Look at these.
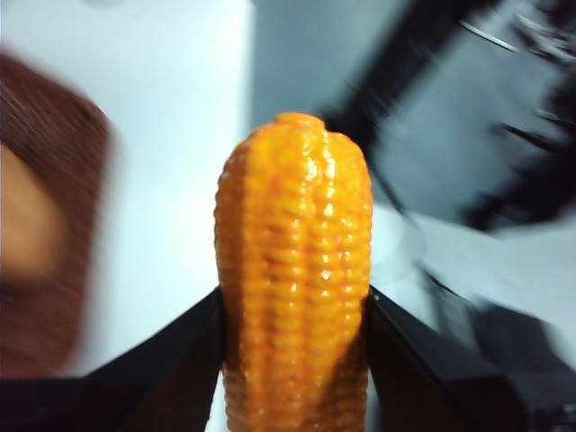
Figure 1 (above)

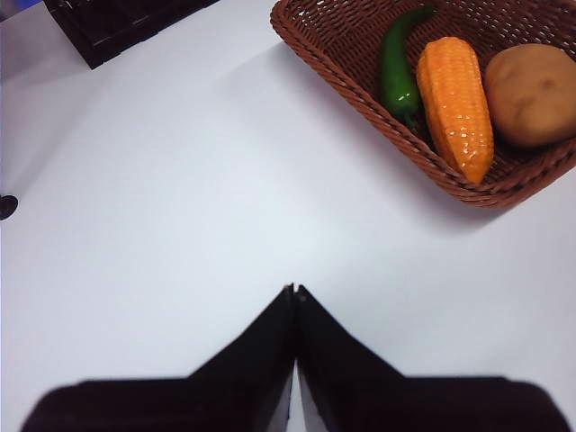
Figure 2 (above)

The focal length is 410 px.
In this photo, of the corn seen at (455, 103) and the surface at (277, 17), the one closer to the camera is the corn seen at (455, 103).
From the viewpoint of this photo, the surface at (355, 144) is 15.1 inches away.
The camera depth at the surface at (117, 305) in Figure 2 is 13.8 inches.
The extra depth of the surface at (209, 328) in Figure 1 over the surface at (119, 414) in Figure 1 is 1.6 inches.
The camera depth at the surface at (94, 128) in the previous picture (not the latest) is 11.5 inches.
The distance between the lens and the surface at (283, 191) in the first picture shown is 4.0 inches.
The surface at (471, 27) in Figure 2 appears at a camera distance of 16.0 inches.
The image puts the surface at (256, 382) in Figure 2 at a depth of 2.9 inches.
